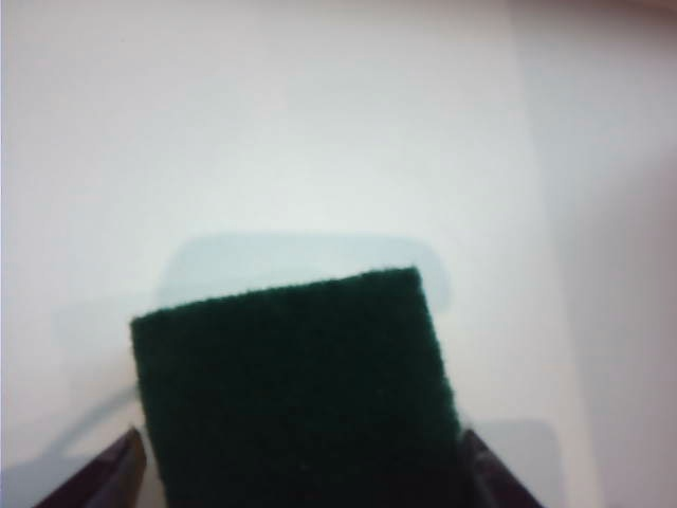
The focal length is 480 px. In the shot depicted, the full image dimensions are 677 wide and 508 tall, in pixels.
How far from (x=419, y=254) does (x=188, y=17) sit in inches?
4.46

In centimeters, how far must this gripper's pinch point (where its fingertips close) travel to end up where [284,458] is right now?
0.7

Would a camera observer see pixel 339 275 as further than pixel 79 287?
Yes

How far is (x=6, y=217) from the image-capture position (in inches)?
5.09

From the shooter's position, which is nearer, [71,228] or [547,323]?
[71,228]

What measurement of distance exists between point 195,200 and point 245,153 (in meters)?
0.023

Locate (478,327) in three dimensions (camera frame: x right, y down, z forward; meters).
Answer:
(0.043, 0.023, 0.156)

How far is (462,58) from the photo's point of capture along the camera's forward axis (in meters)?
0.195

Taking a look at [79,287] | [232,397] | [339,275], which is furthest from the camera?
[339,275]

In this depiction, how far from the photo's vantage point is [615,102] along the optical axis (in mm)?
211

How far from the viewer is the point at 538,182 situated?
0.184 m

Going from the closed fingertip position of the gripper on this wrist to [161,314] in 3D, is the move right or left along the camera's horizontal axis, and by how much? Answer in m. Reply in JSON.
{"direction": "left", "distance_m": 0.030}

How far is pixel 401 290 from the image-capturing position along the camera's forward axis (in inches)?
4.65

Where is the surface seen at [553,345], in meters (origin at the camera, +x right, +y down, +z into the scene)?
(0.069, 0.030, 0.161)

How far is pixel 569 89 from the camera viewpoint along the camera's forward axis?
0.205m

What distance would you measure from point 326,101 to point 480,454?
0.126 meters

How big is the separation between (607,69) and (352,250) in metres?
0.155

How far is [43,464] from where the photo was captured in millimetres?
113

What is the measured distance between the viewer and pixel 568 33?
0.217 meters

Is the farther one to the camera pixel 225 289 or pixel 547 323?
pixel 547 323

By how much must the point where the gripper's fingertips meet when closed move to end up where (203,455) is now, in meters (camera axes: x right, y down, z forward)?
(-0.019, 0.002, 0.000)

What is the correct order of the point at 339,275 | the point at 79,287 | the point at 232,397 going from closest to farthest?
the point at 232,397, the point at 79,287, the point at 339,275

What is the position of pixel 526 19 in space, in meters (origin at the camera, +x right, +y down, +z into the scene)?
(0.079, -0.104, 0.213)

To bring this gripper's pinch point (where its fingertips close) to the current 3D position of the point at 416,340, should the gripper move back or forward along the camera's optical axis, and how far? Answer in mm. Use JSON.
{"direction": "forward", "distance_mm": 20}

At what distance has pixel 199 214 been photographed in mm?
144

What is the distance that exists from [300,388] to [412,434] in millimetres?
27
